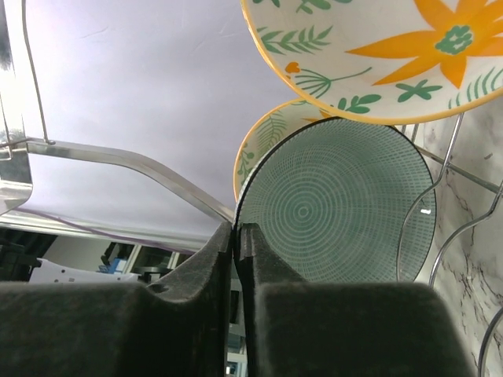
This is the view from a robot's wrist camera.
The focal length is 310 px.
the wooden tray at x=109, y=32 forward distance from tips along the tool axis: Not in the image
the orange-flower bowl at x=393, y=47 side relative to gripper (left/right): Right
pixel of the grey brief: No grey brief in view
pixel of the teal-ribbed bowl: x=338, y=208
